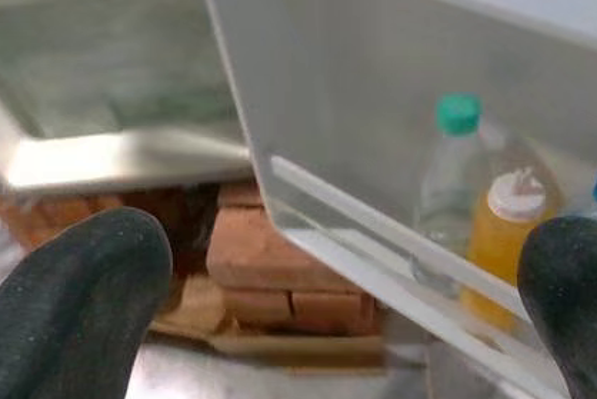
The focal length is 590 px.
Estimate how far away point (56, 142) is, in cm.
83.9
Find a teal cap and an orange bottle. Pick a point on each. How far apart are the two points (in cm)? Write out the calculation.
Teal cap: pixel (456, 109), depth: about 38.6 cm
Orange bottle: pixel (510, 212), depth: about 39.1 cm
Gap across the image: about 7.8 cm
Depth gap = 39.1 - 38.6 = 0.5 cm
Total distance = sqrt(gap across the image^2 + depth gap^2) = sqrt(7.8^2 + 0.5^2) = 7.8 cm
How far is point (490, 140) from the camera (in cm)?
40.5
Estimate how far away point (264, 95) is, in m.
0.489
